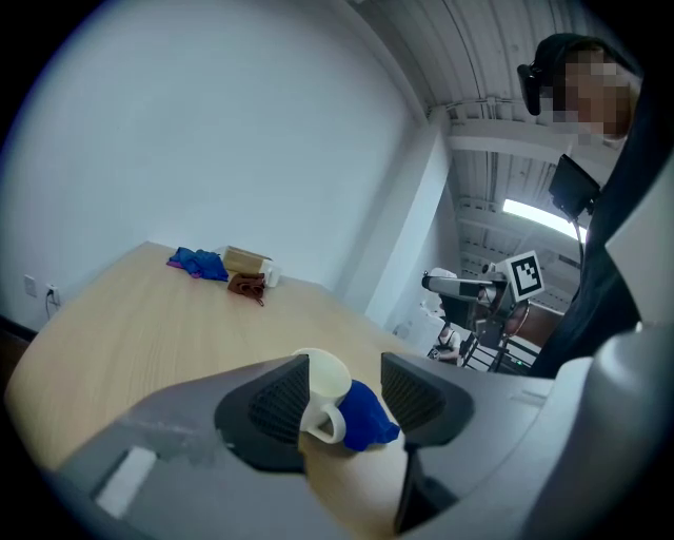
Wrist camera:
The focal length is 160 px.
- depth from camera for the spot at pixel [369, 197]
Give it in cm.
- About 110.2 cm from the camera.
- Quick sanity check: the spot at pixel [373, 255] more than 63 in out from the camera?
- nope
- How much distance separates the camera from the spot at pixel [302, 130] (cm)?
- Approximately 66.0 cm.
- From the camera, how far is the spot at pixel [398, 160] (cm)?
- 115.0 cm or so.
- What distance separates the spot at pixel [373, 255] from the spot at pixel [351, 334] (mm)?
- Best guess: 792 mm.
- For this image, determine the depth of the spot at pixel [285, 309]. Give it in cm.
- It's roughly 50.4 cm from the lens.
